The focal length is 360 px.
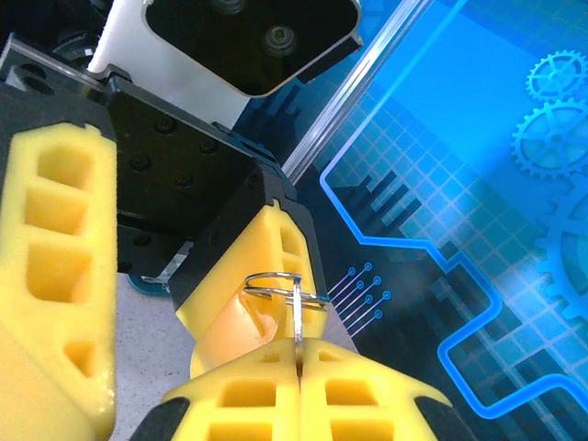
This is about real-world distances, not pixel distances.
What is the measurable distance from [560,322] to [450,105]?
0.417 metres

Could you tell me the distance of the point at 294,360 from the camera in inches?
3.04

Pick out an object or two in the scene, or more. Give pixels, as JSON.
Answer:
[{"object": "key", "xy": [299, 310]}, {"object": "keyring", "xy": [285, 287]}]

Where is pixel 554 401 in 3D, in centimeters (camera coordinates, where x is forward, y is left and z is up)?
(50.6, -36.8, -25.2)

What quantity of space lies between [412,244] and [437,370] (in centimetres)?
23.0

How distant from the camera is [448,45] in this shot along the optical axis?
0.705 meters

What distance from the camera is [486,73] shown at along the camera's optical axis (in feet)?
2.116

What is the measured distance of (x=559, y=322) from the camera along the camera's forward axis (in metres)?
0.516

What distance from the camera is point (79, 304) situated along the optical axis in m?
0.063

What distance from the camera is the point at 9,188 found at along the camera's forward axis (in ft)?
0.202

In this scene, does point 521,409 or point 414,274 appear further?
point 414,274

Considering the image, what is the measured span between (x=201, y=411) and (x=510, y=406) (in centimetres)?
63.9

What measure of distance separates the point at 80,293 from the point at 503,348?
0.643m

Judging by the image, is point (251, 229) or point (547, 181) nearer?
point (251, 229)

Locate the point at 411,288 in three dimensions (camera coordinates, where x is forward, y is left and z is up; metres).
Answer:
(0.688, -0.222, -0.124)

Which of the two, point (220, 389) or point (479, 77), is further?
point (479, 77)

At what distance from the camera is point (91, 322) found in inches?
2.43

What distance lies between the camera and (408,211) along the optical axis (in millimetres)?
717
